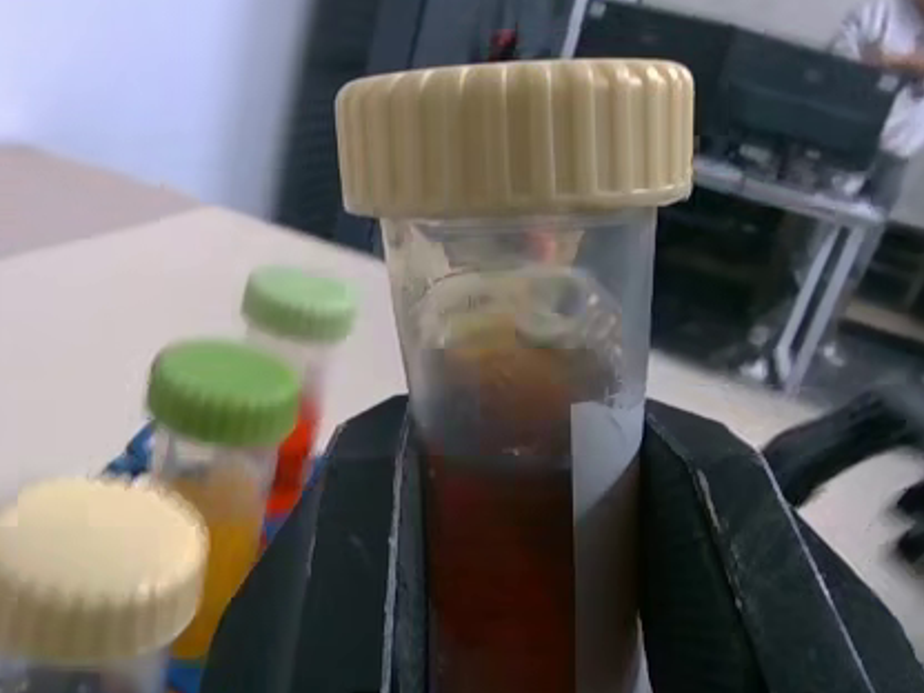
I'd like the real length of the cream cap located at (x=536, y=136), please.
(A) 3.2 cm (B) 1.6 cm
A
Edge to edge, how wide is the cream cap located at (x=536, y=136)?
1.2 cm
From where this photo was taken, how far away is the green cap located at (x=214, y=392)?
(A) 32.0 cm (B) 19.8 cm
B
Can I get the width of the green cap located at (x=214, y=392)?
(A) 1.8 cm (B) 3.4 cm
B
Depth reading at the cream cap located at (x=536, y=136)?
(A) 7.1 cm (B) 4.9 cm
A
